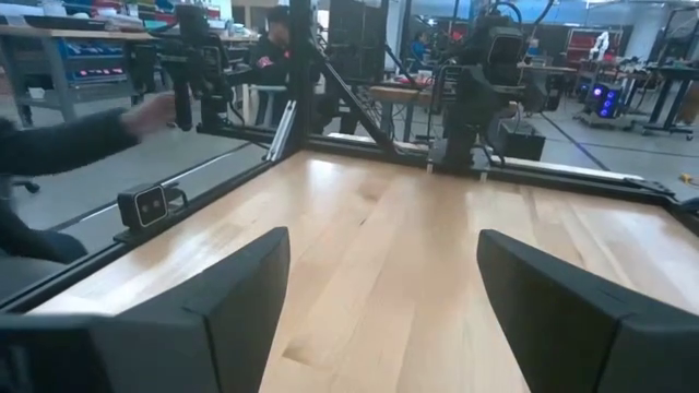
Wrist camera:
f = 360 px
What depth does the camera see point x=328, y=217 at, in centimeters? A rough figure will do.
53 centimeters, roughly.
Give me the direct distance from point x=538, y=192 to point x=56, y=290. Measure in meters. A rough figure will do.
0.73 meters or so.
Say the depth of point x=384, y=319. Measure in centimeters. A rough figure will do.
Around 34 centimeters.
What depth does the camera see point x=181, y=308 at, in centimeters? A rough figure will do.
Depth: 6 centimeters.
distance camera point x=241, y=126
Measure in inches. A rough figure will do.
That's 35 inches.
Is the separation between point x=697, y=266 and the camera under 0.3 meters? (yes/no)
no
